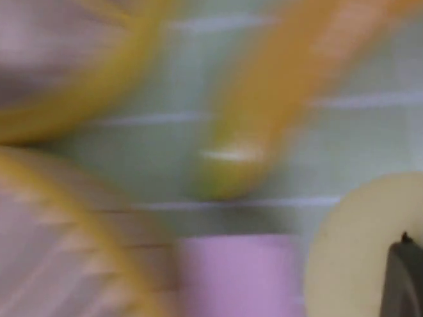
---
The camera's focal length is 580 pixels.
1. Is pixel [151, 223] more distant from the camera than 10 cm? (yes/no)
Yes
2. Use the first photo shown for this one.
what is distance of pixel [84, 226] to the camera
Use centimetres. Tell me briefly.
Looks like 19.8 cm.
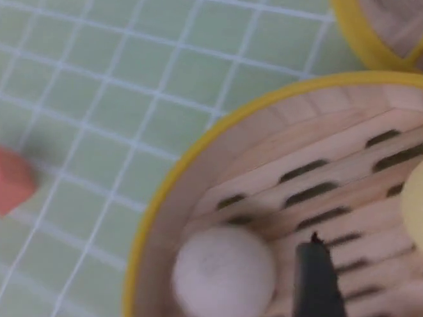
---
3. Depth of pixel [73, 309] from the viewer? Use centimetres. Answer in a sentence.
Pixel [73, 309] sits about 38.2 cm away.
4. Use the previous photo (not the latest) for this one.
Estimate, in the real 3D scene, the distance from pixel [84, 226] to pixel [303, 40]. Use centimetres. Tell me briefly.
Just about 10.4 cm.
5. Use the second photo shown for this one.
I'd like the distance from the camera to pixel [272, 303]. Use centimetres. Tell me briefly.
Depth: 29.9 cm.
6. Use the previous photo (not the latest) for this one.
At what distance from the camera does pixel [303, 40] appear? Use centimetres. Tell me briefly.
Roughly 21.5 cm.
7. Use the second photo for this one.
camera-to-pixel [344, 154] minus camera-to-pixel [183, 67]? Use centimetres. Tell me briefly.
-9.3 cm, approximately.
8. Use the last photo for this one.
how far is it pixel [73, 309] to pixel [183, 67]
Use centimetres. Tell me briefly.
17.8 cm
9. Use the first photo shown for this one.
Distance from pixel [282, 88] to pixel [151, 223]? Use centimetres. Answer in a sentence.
I get 8.2 cm.
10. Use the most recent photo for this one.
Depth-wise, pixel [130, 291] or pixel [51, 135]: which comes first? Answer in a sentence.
Pixel [130, 291] is the nearer one.
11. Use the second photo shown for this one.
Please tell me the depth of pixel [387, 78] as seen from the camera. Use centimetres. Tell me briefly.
Approximately 27.4 cm.
